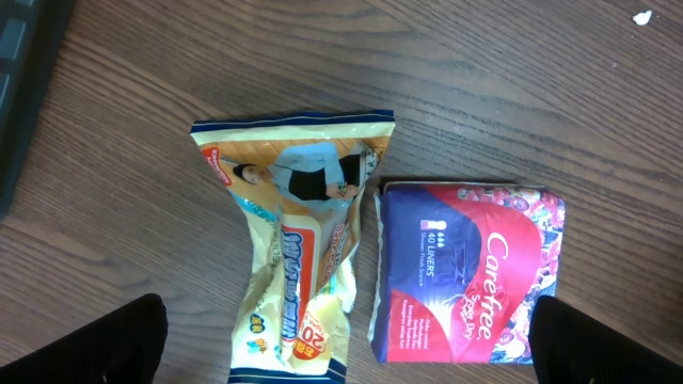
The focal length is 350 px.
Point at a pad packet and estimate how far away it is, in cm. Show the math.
Pixel: (471, 235)
Endpoints: (378, 270), (556, 277)
Apparent size = √((556 - 378)² + (277 - 270)²) = 178 px
Physical size ≈ 12.0 cm
Distance = focal length × physical size / apparent size = 350 × 12.0 / 178 = 23.6 cm
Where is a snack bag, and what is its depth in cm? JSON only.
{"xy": [292, 161], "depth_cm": 21.9}
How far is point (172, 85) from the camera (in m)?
0.273
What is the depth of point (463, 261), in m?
0.230
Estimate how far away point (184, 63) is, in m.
0.270
